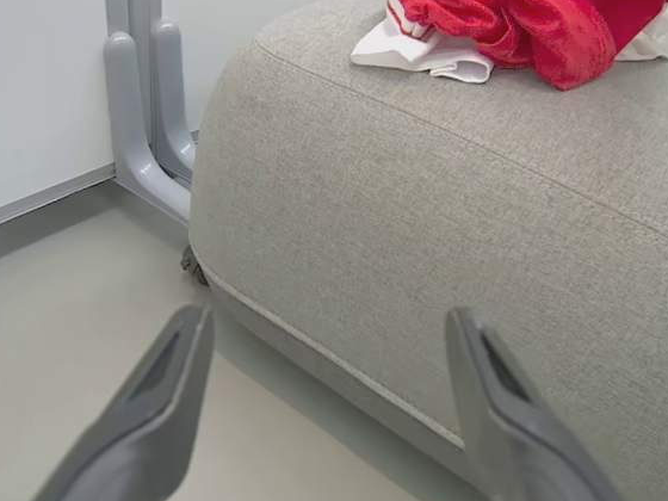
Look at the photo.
**Question:** Which is the more faraway one, point (434, 51) or point (634, 358)? Answer in JSON.
**Answer:** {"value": "point (434, 51)"}

**Question:** depth of point (546, 378)
Measure in cm. Answer in JSON.
**Answer:** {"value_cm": 39.2}

**Question:** How much larger is the depth of point (216, 65) than that of point (210, 440), in cm? Answer in JSON.
**Answer:** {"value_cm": 29.0}

**Question:** Estimate how far from the lens the seat at pixel (622, 241) is. Measure in cm. Answer in JSON.
**Answer:** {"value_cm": 36.3}

**Question:** Camera-to-point (400, 481) range, in cm? Answer in JSON.
**Answer:** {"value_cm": 56.8}

